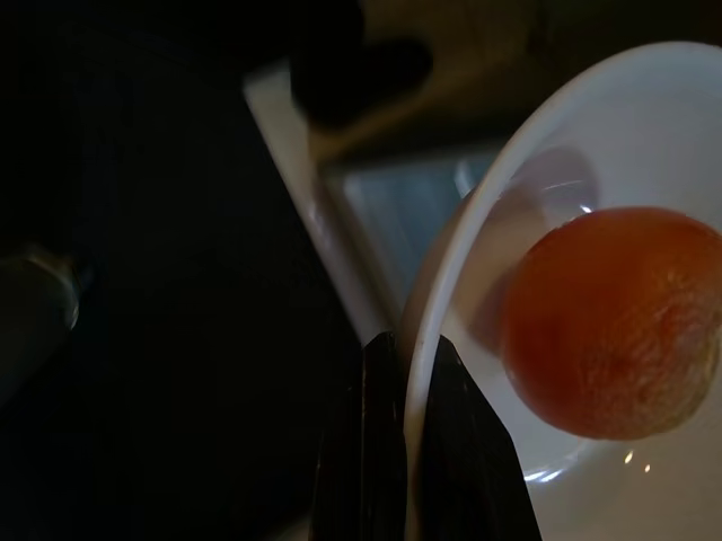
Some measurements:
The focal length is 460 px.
Prompt: From this vantage point, how far off is the spot at (x=538, y=131)?
Response: Approx. 0.077m.

Prompt: Roughly how far is the spot at (x=592, y=495) from the spot at (x=470, y=196) in the actual scene?
Response: Approx. 0.131m.

Prompt: Compute the depth of the spot at (x=556, y=220) in camera coordinates.
Response: Approx. 0.136m.

Prompt: Estimate the distance from the camera to the spot at (x=694, y=269).
Response: Approx. 0.105m.

Prompt: Checking: how far is the spot at (x=470, y=196) from my camera right now?
Response: Approx. 0.077m.

Prompt: From the spot at (x=622, y=144), how far is the spot at (x=538, y=131)?
Response: Approx. 0.065m.

Prompt: What distance separates the spot at (x=420, y=389) from the camera?
Response: Approx. 0.076m.

